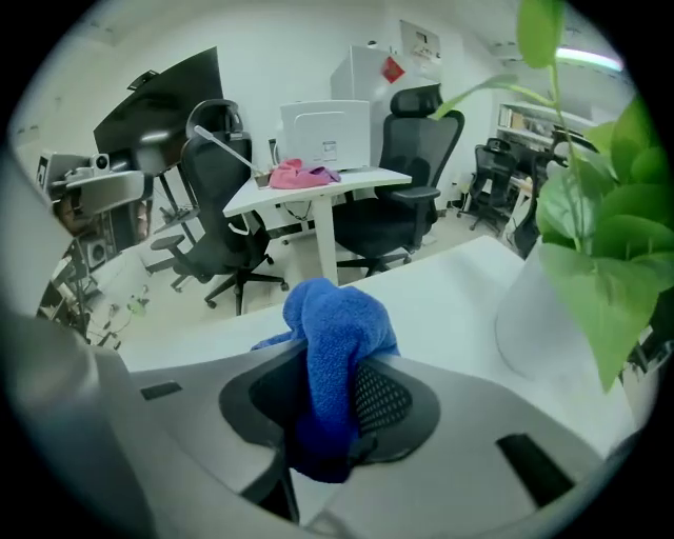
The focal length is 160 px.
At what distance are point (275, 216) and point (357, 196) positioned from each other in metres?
0.991

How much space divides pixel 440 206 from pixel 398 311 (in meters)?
2.606

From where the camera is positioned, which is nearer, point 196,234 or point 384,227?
point 384,227

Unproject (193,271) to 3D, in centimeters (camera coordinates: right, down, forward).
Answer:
(-76.7, 3.7, 68.4)

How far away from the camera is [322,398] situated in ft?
0.262

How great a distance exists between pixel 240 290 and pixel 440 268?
1129 mm

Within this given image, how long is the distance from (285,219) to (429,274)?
68.23 inches

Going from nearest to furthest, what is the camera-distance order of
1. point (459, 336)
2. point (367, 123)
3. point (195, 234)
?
point (459, 336) → point (367, 123) → point (195, 234)

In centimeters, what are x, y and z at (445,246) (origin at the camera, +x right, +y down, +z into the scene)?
(117.7, -18.5, 149.1)

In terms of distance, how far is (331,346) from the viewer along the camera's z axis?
8.2cm

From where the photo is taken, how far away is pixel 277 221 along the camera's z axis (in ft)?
5.528

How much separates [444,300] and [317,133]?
0.581 m

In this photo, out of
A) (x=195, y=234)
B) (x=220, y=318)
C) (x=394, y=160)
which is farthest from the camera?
(x=195, y=234)

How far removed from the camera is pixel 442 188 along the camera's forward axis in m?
1.864

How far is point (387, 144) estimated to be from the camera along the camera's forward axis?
32.90 inches

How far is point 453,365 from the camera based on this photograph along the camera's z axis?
3.64 inches

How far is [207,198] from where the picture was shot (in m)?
0.515

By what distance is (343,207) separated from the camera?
899mm

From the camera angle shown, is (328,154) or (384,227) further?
(384,227)

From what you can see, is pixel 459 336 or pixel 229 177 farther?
pixel 229 177

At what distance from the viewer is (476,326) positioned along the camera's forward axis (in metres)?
0.111

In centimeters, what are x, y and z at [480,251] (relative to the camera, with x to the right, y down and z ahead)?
(21.7, -2.0, 18.8)

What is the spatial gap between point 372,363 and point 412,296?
0.301 feet
